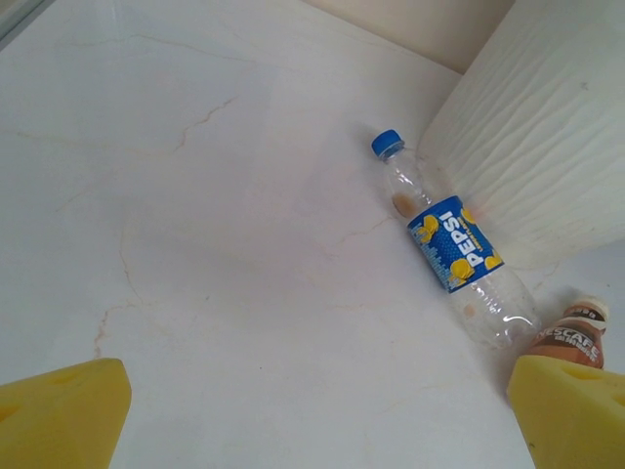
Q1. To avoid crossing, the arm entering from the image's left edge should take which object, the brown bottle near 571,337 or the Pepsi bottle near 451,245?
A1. the Pepsi bottle

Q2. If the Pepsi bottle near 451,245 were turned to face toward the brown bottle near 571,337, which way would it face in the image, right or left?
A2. right

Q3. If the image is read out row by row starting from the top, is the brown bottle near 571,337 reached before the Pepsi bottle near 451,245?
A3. no

